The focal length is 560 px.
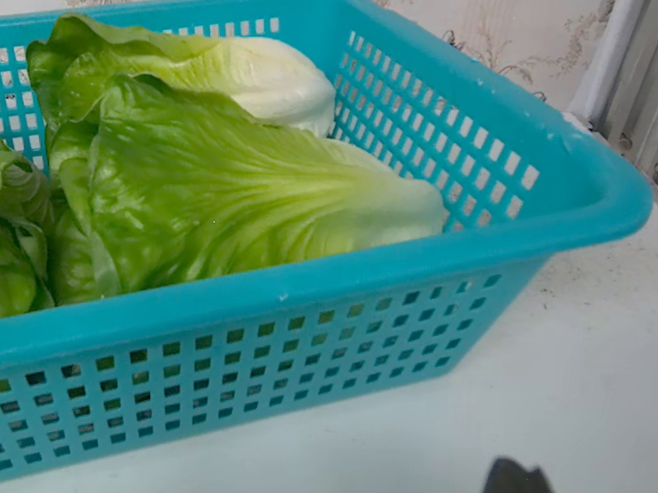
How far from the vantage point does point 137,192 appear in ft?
0.60

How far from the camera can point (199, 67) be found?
30.6cm

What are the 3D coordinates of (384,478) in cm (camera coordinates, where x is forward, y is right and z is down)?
(24.5, 1.7, 8.3)

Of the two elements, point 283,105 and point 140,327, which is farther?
point 283,105

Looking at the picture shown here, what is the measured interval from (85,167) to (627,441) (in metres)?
0.24

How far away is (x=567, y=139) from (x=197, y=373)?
166 mm

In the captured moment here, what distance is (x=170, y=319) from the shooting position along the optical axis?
0.518 ft

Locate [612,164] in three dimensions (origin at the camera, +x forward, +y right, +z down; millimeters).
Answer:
(237, 99, -30)

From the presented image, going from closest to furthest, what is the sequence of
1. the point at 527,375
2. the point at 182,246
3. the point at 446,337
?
the point at 182,246, the point at 446,337, the point at 527,375

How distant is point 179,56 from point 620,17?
1.303 ft

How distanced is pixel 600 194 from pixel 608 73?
14.56 inches

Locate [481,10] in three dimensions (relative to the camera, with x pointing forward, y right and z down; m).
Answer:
(0.517, 0.126, -0.194)

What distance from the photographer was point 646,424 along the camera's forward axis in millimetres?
285

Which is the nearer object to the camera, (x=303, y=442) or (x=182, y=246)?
(x=182, y=246)

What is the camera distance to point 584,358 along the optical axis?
1.010ft

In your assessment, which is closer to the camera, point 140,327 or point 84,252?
point 140,327

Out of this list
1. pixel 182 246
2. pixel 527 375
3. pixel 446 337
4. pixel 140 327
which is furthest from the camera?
pixel 527 375

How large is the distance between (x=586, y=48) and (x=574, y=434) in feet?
1.25

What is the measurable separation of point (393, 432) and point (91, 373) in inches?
5.32

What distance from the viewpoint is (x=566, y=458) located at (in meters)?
0.27

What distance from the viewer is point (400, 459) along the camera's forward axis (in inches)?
9.93

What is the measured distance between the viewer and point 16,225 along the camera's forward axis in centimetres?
20.7

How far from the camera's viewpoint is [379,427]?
261 millimetres
